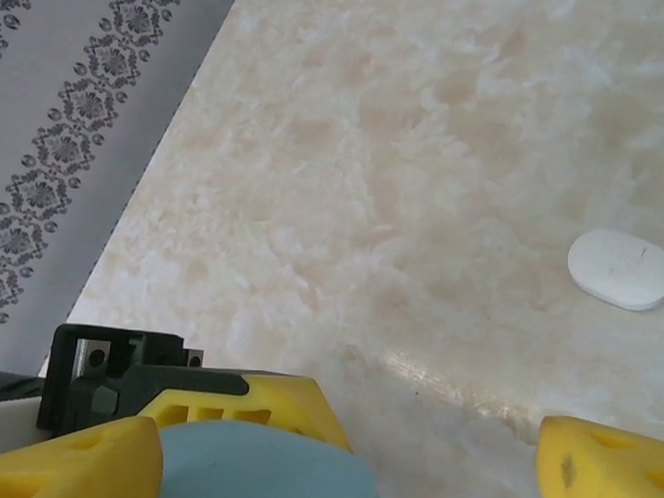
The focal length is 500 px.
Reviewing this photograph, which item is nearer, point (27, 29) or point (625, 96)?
point (625, 96)

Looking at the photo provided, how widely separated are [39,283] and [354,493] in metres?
0.627

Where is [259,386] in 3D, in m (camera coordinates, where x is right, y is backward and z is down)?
(-0.021, -0.143, 0.039)

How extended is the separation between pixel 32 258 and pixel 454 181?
499mm

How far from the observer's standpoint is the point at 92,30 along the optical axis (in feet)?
1.886

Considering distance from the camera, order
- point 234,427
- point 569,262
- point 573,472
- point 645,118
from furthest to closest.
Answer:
1. point 645,118
2. point 569,262
3. point 234,427
4. point 573,472

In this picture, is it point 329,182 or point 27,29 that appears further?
point 27,29

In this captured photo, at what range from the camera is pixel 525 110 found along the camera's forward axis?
383mm

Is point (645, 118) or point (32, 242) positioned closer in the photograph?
point (645, 118)

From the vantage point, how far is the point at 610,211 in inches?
12.88

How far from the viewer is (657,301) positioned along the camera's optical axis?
28.0 cm

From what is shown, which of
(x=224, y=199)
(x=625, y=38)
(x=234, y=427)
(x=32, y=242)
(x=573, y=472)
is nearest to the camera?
(x=573, y=472)

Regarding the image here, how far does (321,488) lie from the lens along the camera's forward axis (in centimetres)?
9.4

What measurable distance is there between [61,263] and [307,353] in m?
0.386

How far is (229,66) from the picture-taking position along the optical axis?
59.7 cm

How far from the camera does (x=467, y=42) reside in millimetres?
433

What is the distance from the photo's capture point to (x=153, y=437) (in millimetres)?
91

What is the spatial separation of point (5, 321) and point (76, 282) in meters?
0.088

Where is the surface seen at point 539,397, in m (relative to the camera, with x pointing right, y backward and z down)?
(0.133, -0.312, 0.095)

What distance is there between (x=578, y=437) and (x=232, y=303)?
41.5 cm

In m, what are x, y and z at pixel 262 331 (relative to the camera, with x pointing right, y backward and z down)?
(-0.061, -0.441, 0.073)

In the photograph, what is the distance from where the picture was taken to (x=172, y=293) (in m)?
0.515

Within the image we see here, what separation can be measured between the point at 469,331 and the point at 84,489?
31.0 centimetres
